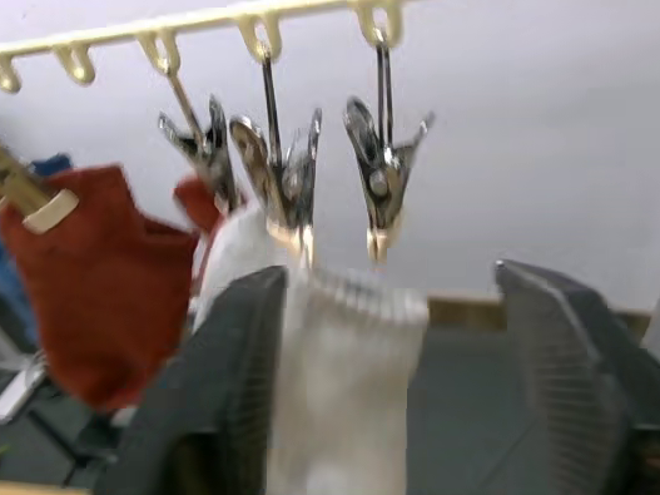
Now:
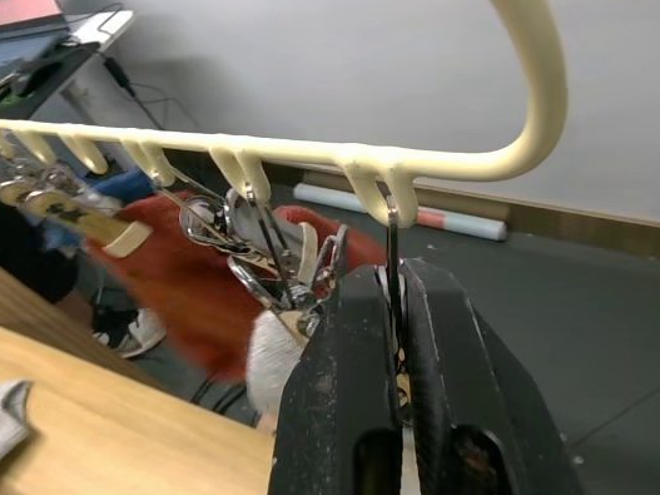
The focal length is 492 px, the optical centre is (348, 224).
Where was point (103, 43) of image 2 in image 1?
out of view
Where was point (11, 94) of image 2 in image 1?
out of view
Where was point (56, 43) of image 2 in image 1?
out of view
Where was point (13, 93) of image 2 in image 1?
out of view
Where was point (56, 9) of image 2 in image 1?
out of view
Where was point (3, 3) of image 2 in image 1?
out of view
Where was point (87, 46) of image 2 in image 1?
out of view
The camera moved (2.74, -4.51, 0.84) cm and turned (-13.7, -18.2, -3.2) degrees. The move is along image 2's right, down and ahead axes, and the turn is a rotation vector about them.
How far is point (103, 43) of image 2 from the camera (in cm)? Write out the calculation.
Match in image 1: out of view, so can't triangulate
Depth by eye ≈ 100.3 cm
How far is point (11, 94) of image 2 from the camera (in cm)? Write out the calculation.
Match in image 1: out of view, so can't triangulate
Depth by eye ≈ 97.9 cm
